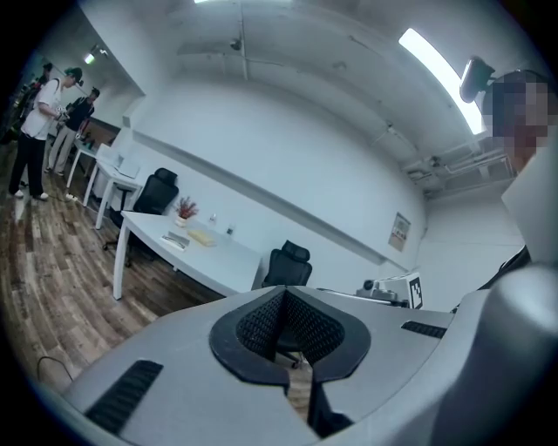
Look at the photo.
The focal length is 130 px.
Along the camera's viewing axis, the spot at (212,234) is 1.34 metres out.
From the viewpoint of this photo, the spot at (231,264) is 0.88 metres away.
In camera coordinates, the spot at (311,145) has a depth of 1.56 metres.
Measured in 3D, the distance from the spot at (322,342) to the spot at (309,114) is 2.25 metres.
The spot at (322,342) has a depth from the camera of 0.06 metres.
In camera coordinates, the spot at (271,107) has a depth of 1.52 metres.
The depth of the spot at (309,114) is 1.57 metres.
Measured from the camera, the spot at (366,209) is 1.63 metres away.
